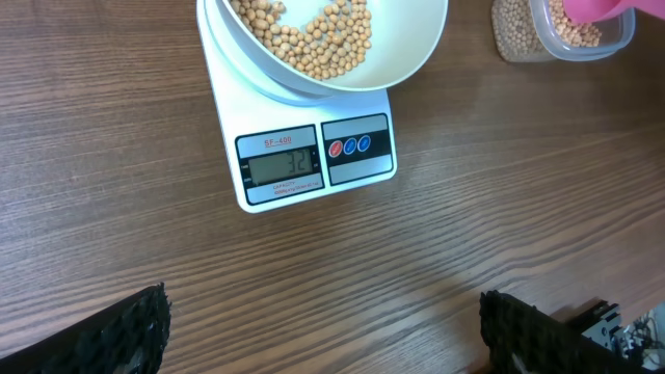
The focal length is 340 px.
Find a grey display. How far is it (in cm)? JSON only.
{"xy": [277, 166], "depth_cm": 27.3}
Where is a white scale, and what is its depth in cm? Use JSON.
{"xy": [310, 143], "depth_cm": 28.2}
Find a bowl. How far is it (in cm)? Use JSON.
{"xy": [407, 21], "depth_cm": 26.2}
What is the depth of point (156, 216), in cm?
25.3
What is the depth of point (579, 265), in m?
0.459
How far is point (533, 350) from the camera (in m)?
0.077
